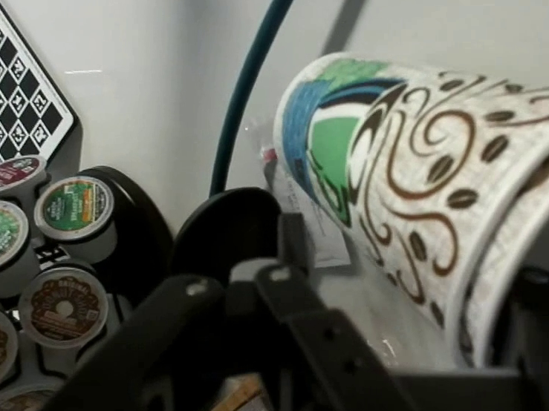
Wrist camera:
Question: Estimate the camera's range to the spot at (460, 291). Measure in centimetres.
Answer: 11.7 centimetres from the camera.

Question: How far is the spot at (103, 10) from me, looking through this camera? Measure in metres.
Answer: Estimated at 0.379 metres.

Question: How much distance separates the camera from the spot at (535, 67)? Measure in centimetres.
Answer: The camera is 19.9 centimetres from the spot at (535, 67).

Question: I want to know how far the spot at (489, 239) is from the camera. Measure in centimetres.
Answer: 11.2 centimetres.

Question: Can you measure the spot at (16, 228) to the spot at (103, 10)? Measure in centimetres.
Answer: approx 16.5 centimetres

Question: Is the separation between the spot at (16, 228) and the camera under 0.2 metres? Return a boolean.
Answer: False

